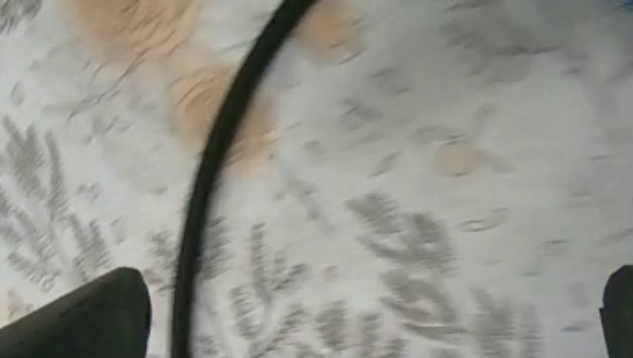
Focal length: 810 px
### Guess how far point (132, 292) is from the lens. Measure in centimetres. Reply in plain English.
Point (132, 292) is at a depth of 14 cm.

### Range to point (123, 62)? Measure in centimetres. Reply in plain English.
The depth of point (123, 62) is 22 cm.

### What's the depth of point (628, 238) in this frame? Measure in centimetres. Reply in plain English.
From the lens, point (628, 238) is about 20 cm away.

### Find the distance between point (0, 171) and point (132, 292). Measure in centimetres. Reply in plain English.
The straight-line distance between point (0, 171) and point (132, 292) is 12 cm.

